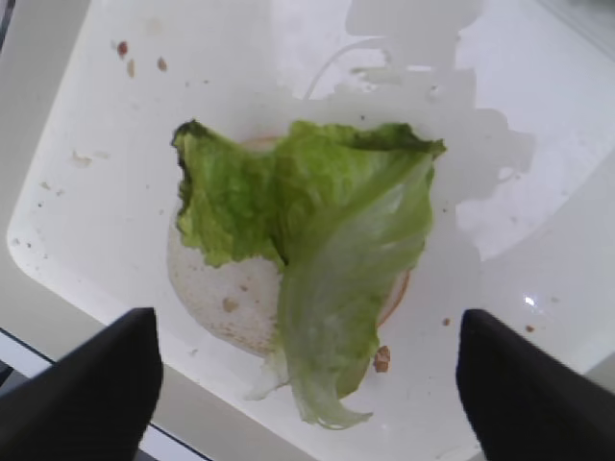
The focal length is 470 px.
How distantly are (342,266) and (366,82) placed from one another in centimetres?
6.3

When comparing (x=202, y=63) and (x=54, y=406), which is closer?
(x=54, y=406)

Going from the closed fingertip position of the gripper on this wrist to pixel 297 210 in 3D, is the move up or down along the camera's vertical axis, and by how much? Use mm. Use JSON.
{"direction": "up", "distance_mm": 35}

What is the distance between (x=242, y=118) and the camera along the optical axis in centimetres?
17.2

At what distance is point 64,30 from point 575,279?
203 millimetres

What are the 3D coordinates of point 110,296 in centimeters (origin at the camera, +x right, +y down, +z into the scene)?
(-9.2, 3.7, 21.7)

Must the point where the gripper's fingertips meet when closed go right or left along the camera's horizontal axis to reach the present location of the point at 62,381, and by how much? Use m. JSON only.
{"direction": "left", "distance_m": 0.043}

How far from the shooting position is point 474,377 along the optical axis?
0.358 ft

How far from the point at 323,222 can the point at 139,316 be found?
0.204 ft

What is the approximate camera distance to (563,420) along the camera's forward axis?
74 mm

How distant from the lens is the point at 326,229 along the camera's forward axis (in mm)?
147

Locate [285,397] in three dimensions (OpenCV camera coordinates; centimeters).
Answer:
(-1.1, 8.5, 22.2)

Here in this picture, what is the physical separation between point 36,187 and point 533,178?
196 mm

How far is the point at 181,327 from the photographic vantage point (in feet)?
0.71

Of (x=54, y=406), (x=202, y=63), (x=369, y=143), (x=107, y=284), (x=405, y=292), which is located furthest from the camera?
(x=107, y=284)

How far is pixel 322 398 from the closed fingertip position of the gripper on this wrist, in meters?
0.06

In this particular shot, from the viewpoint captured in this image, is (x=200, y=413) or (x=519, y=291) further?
(x=200, y=413)

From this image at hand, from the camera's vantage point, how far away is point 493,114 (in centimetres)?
15.5

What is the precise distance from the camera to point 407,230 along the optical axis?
0.14 m

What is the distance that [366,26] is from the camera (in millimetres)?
152

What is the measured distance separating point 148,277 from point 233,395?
0.234ft

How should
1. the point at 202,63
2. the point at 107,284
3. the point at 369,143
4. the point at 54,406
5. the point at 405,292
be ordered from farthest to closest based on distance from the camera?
the point at 107,284 → the point at 405,292 → the point at 202,63 → the point at 369,143 → the point at 54,406

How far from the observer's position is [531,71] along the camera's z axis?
0.15 meters

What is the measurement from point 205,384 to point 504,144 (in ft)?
0.56

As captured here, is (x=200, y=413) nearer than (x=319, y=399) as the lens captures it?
No

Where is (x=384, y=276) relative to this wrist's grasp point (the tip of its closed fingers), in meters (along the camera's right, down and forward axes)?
(0.024, -0.014, 0.029)

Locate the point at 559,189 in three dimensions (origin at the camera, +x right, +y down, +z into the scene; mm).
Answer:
(85, -9, 160)
